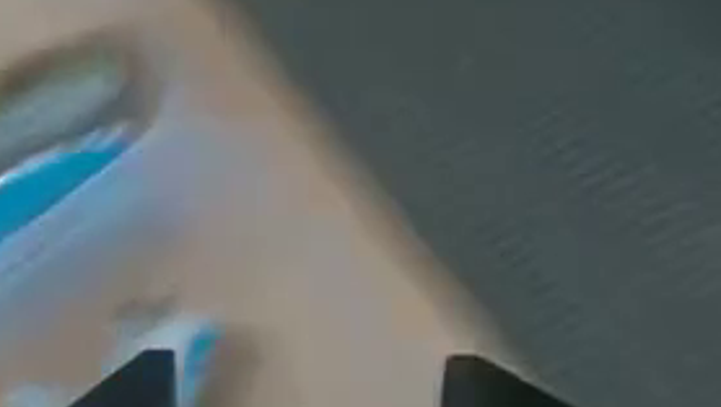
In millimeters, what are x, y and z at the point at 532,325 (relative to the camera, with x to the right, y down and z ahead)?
(53, 39, 275)

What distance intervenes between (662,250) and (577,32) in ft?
0.26

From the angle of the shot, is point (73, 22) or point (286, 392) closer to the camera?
point (286, 392)

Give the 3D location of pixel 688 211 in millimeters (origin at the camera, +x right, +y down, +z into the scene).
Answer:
(100, 3, 280)

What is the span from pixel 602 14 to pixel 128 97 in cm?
16.8

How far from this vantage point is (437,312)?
27.9 centimetres

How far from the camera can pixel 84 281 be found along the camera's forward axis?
28.9 cm

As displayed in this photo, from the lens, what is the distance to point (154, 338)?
28.2cm

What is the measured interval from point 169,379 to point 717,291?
0.705ft

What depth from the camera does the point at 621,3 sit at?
0.30 m

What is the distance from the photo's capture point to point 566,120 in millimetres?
293

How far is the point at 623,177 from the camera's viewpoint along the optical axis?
11.25 inches

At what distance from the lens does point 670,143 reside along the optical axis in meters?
0.29

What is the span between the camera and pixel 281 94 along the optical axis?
30.6 cm

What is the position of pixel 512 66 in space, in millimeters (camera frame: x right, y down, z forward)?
(49, -46, 300)

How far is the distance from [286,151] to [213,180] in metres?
0.03

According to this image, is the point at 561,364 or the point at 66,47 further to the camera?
the point at 66,47

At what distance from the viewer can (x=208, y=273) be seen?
0.945 ft

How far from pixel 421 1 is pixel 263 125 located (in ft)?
0.23

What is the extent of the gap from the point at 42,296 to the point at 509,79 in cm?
17.9
